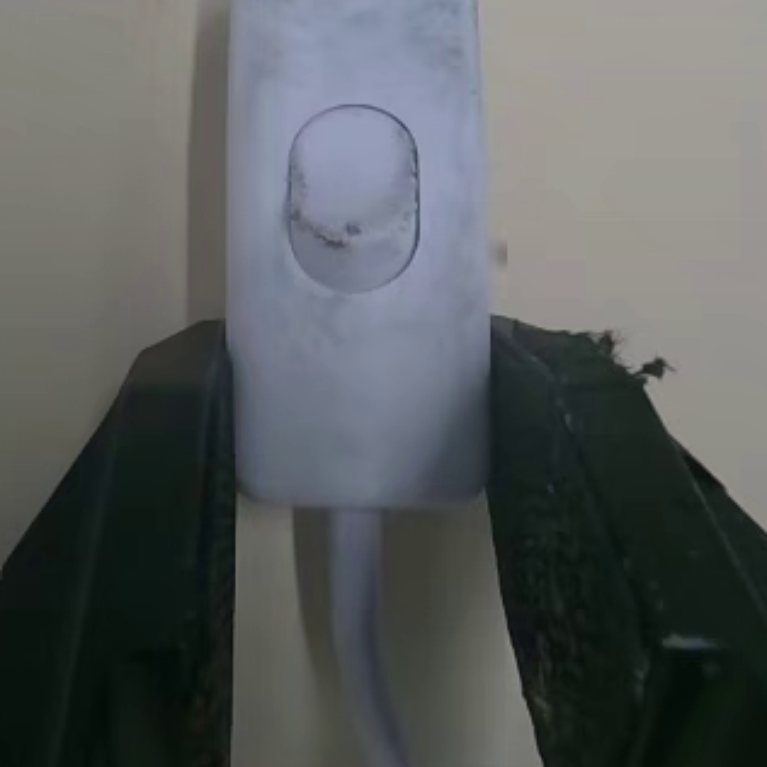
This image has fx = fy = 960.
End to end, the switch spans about 1.7 cm.
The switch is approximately 1.2 cm in width.
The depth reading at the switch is 8.6 cm.
